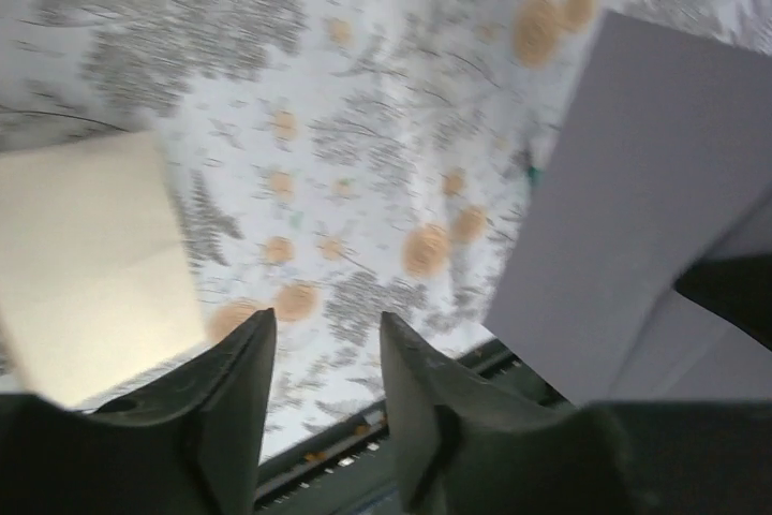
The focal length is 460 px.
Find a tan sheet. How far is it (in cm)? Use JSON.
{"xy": [69, 258], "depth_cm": 22.1}
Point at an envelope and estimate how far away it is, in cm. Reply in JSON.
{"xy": [649, 193], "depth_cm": 21.0}
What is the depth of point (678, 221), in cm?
20.4
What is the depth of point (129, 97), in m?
0.23
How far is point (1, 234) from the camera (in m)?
0.20
